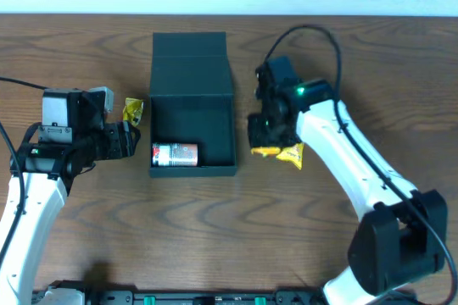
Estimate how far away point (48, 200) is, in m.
0.492
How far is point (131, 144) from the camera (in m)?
0.702
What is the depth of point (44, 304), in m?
0.585
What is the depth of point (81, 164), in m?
0.586
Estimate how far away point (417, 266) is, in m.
0.456
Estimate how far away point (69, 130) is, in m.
0.573
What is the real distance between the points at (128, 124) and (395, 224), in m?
0.454
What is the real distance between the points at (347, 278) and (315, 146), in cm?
20.8
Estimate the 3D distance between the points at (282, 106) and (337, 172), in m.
0.129
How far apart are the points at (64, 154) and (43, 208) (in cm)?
8.2
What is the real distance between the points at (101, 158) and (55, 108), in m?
0.158
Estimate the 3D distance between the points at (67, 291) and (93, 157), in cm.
23.5
